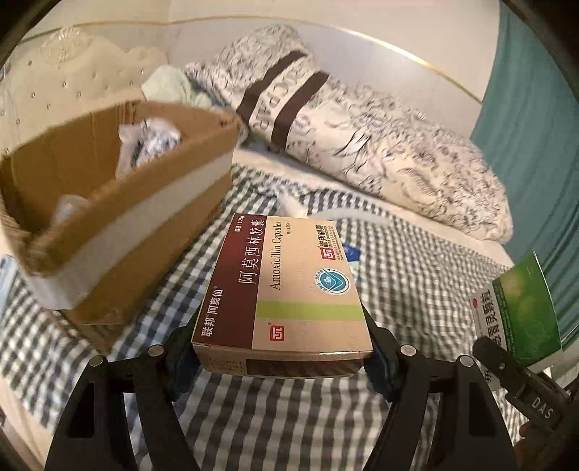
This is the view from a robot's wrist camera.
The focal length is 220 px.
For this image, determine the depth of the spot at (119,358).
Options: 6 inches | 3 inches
6 inches
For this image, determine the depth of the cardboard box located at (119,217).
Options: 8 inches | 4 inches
4 inches
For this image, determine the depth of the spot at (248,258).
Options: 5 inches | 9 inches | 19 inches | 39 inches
5 inches
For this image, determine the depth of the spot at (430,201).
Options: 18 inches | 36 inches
18 inches
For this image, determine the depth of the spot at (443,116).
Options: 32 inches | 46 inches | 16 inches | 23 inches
32 inches
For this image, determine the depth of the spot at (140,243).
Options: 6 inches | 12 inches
6 inches
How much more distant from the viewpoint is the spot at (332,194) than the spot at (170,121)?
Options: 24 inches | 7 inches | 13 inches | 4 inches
7 inches
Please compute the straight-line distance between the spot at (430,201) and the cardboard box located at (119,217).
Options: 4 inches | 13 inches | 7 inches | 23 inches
23 inches
